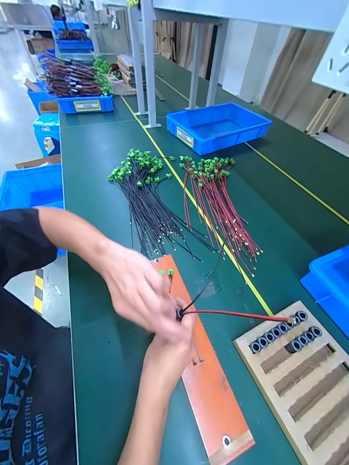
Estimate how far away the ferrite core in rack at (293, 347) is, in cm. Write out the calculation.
Edges: (286, 350), (299, 344)
Actual size ≈ 2.7 cm
Size in the image = √((299 − 286)² + (350 − 344)²) = 14 px
Focal length ≈ 180 px
Distance = focal length × actual size / size in the image = 180 × 2.7 / 14 = 34.7 cm
